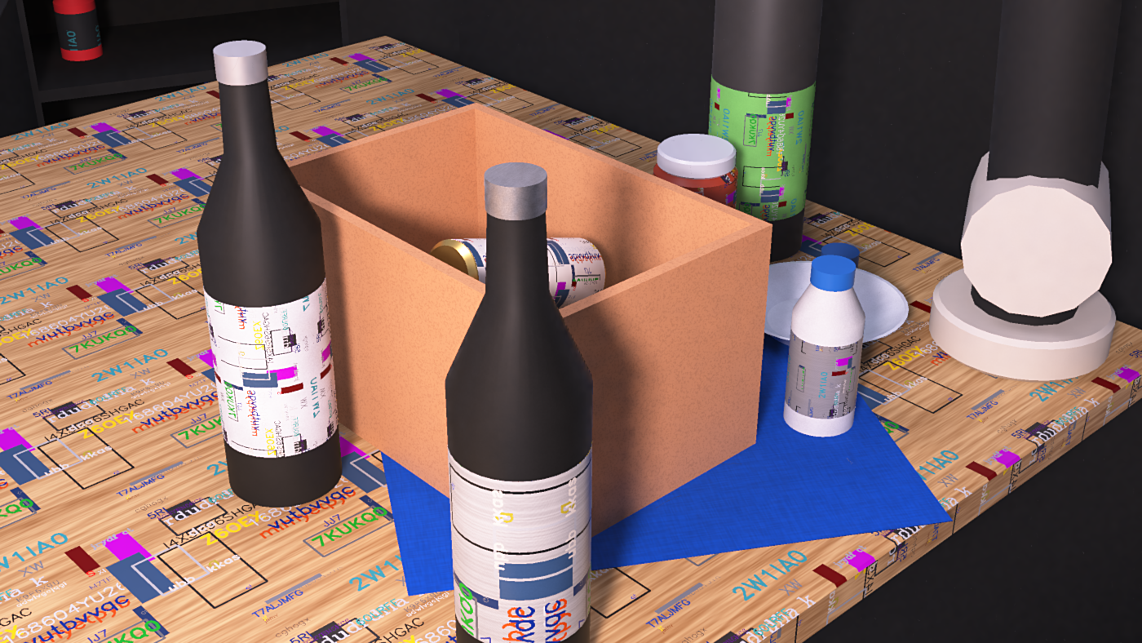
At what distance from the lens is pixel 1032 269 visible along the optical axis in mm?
1083

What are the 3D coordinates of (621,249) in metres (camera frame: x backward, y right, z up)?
(-1.067, 0.036, 0.052)

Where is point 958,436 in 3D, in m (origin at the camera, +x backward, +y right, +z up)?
(-1.052, 0.276, -0.082)

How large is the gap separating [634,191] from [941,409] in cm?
27.9

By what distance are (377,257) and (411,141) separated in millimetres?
184

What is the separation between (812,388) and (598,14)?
0.81 metres

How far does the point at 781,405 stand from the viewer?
108.6cm

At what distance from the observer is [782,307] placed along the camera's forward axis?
121.0 centimetres

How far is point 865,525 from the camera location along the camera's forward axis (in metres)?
0.96

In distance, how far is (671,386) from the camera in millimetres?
949

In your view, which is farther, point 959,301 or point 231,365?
point 959,301

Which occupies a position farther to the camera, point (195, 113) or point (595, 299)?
point (195, 113)

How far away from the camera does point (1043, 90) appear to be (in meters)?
1.04

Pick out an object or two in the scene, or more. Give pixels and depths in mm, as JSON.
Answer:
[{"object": "bottle", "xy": [520, 439], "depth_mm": 732}]

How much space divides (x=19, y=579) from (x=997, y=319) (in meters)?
0.72

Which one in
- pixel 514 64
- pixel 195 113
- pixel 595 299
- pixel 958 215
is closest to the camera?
pixel 595 299

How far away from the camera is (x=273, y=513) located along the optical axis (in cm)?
97.0

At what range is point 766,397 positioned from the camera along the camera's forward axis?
1096mm
